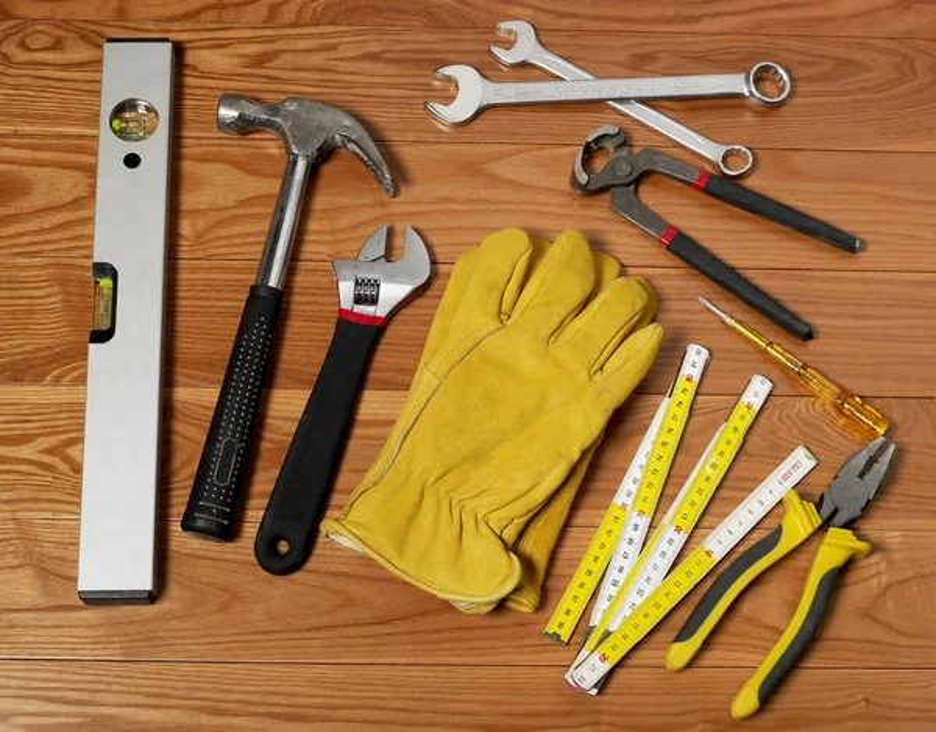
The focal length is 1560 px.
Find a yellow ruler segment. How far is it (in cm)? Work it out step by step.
Position in the image: (624, 509)
Edge pixels: (556, 637), (705, 353)
Size in pixels = √((705 - 556)² + (637 - 353)²) = 321 px
Real size ≈ 22.5 cm
Depth = focal length · real size / size in pixels = 1560 · 22.5 / 321 = 109.3 cm
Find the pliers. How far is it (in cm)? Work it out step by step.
Position in the image: (682, 244)
Edge pixels: (582, 150), (854, 253)
Size in pixels = √((854 - 582)² + (253 - 150)²) = 291 px
Real size ≈ 21.1 cm
Depth = focal length · real size / size in pixels = 1560 · 21.1 / 291 = 113.1 cm
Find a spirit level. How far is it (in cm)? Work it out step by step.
Position in the image: (125, 325)
Edge pixels: (116, 601), (139, 39)
Size in pixels = √((139 - 116)² + (601 - 39)²) = 562 px
Real size ≈ 39.4 cm
Depth = focal length · real size / size in pixels = 1560 · 39.4 / 562 = 109.4 cm
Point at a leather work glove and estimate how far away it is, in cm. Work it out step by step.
Position in the image: (499, 417)
Edge pixels: (406, 579), (590, 252)
Size in pixels = √((590 - 406)² + (579 - 252)²) = 375 px
Real size ≈ 25.6 cm
Depth = focal length · real size / size in pixels = 1560 · 25.6 / 375 = 106.5 cm
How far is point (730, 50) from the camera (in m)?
1.203
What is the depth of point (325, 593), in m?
1.073
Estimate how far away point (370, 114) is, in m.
1.164
